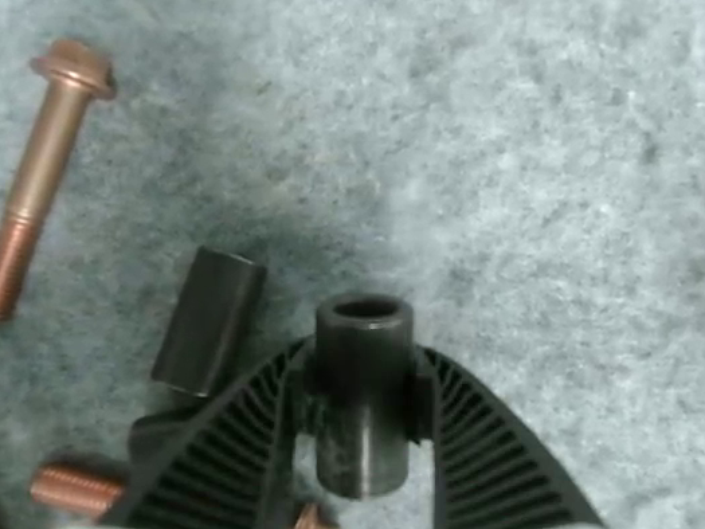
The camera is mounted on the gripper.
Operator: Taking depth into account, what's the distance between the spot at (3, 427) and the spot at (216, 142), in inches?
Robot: ~3 in
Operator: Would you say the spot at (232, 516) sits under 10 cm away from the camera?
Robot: Yes
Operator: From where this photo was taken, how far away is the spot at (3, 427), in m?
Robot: ~0.16 m
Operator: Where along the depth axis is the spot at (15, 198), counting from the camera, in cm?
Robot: ~16 cm
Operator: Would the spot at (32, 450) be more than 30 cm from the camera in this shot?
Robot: No
